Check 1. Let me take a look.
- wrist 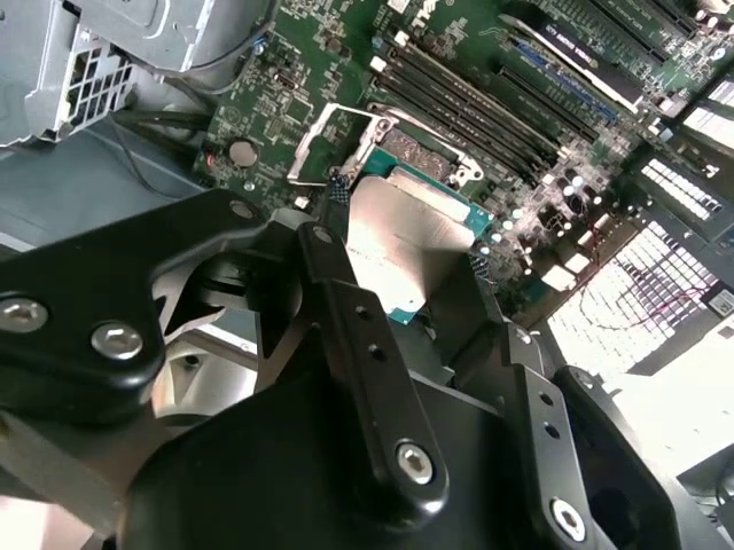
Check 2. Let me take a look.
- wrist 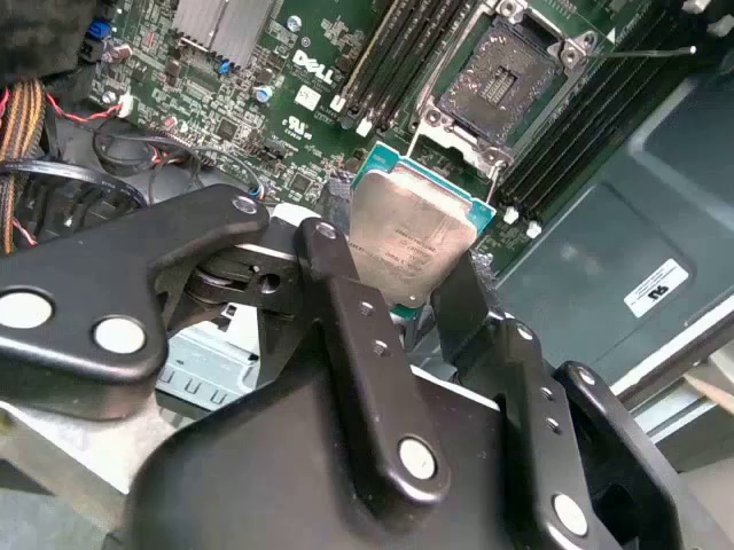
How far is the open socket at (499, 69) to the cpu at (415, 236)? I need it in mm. about 199 millimeters
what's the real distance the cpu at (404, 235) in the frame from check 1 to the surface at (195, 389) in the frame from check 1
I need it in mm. about 359 millimeters
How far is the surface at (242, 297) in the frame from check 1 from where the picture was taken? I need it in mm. about 105 millimeters
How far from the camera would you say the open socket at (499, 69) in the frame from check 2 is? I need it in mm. about 287 millimeters
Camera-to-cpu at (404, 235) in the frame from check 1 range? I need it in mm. about 146 millimeters
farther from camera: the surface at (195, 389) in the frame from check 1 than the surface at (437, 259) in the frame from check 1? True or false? true
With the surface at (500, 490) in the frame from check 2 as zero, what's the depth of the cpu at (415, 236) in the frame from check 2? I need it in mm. about 69 millimeters
